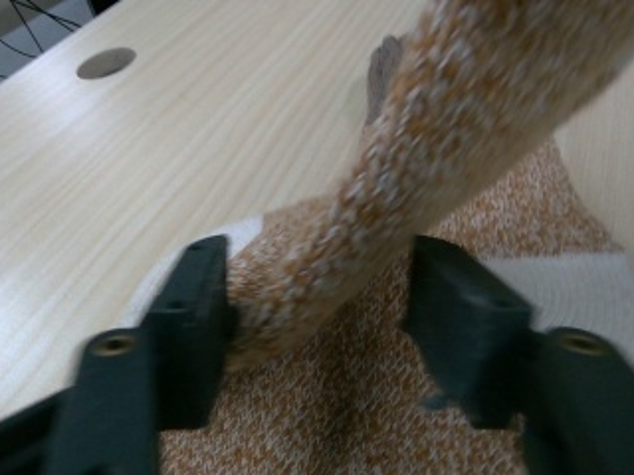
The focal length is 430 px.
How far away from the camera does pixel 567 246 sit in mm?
172

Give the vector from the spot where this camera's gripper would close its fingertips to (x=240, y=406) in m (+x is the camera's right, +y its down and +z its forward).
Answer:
(-0.026, 0.047, 0.022)

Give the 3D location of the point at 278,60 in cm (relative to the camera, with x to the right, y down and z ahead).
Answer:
(-2.8, -12.8, 30.8)

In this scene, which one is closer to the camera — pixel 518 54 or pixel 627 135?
pixel 518 54

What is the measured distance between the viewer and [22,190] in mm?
237

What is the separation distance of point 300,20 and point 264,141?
6.16 inches

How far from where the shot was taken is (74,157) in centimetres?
25.3

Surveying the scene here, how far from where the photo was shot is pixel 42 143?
26.7 centimetres

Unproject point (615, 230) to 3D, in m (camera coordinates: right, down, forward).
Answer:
(0.122, -0.003, 0.184)

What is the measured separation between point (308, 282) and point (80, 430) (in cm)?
5.3

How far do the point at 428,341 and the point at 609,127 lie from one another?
0.197 meters

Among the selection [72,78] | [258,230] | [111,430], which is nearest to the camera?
[111,430]

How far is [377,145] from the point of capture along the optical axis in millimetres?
80

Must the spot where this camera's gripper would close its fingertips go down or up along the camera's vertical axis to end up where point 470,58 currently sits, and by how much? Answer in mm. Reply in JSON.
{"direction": "up", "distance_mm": 36}

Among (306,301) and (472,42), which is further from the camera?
(306,301)

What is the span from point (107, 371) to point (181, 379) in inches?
0.61

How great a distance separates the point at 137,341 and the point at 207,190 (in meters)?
0.165

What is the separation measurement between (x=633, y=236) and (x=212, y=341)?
18.0 centimetres

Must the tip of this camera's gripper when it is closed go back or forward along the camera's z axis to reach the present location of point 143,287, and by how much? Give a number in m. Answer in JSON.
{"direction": "forward", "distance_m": 0.071}

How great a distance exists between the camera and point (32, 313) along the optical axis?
0.592 ft

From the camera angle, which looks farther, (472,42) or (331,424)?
(331,424)

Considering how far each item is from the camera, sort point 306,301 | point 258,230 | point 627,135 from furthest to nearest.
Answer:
point 627,135 → point 258,230 → point 306,301

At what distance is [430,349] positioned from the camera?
0.300 feet

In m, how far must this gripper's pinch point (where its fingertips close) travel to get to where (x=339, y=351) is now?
0.046

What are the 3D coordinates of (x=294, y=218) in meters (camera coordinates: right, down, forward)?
(-0.011, -0.008, 0.191)

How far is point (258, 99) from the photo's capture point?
0.276 m

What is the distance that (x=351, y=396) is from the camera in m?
0.138
